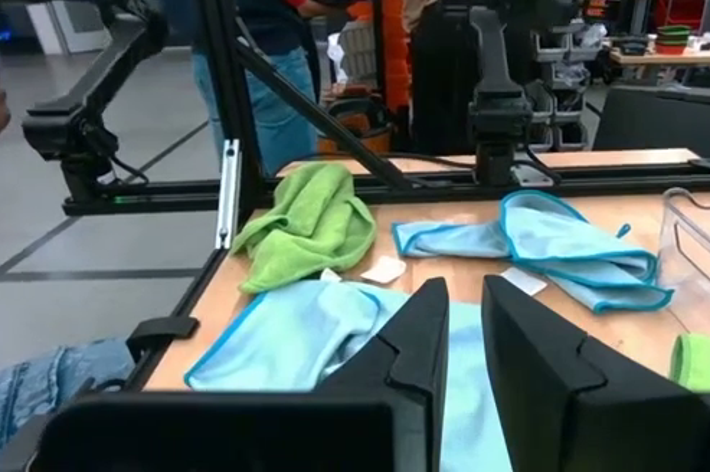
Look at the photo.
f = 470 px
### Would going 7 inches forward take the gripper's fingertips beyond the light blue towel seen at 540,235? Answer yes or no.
No

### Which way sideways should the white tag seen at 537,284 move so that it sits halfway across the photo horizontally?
Left

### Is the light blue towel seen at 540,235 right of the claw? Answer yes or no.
Yes

